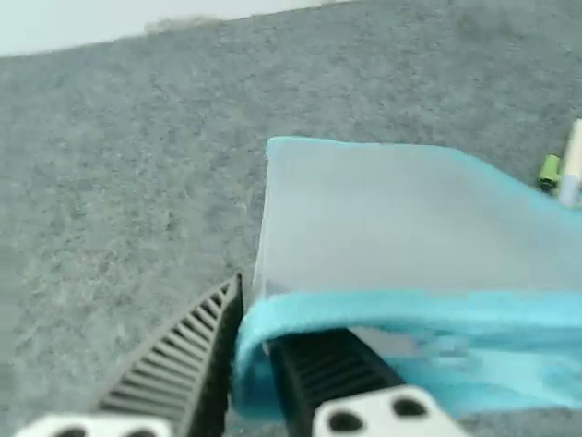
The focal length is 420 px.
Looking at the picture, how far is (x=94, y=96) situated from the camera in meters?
0.299

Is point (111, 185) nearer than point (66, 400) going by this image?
No

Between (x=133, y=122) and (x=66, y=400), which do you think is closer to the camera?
(x=66, y=400)

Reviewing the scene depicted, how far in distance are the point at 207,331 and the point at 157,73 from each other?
262 millimetres

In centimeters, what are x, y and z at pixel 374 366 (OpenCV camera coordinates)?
(1.8, 3.2, 8.9)

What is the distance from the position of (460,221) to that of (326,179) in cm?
7.3

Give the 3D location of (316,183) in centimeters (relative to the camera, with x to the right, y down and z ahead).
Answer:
(1.4, -1.9, 22.5)

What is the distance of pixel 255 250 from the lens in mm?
233

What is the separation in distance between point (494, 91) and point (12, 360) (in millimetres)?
333

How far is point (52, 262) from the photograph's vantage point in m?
0.233

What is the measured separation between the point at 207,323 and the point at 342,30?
291 millimetres

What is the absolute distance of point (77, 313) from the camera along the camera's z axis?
218 mm

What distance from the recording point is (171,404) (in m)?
0.078

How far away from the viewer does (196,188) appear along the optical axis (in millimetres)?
256

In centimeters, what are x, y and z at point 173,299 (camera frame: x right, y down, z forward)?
(-6.2, 4.3, 22.0)

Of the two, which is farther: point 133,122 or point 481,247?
point 133,122

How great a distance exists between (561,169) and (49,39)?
37.8cm

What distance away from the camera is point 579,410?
18.8 centimetres

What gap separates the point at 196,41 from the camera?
329mm

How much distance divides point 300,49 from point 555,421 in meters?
0.281

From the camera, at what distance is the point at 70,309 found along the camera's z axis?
0.219 metres
